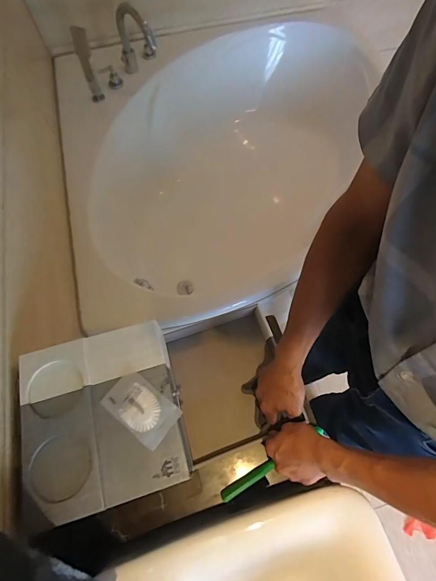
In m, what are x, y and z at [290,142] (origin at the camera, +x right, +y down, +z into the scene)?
(0.419, -0.845, 1.790)

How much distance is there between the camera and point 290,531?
479 millimetres

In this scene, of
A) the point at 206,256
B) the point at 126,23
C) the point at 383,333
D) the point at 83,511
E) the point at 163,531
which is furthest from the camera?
the point at 206,256

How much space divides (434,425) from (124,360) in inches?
17.02

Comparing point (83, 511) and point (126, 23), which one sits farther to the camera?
point (126, 23)

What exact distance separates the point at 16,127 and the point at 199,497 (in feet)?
4.29

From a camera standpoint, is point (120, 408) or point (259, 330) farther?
point (259, 330)

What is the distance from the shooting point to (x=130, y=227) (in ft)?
5.41

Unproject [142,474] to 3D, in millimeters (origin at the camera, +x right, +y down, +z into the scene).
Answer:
(-107, 263, 468)

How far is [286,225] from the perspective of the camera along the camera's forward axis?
6.752 feet

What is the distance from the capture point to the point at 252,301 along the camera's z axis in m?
0.91

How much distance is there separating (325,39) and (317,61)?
0.09 m

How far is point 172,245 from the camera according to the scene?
1.80 m

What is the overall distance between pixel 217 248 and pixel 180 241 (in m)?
0.23

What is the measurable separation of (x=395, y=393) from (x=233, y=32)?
170.2cm

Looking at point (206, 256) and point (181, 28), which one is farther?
point (206, 256)

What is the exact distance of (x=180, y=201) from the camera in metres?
1.75

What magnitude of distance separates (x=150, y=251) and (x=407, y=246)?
157.5 centimetres

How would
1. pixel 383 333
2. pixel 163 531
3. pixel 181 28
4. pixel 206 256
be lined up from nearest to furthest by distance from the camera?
pixel 383 333, pixel 163 531, pixel 181 28, pixel 206 256

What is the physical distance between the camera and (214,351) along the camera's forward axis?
660 mm

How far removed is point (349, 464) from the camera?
1.282ft

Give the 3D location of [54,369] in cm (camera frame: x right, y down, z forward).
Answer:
(-26.2, 12.7, 52.7)

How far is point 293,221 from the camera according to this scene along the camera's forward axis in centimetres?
203.7
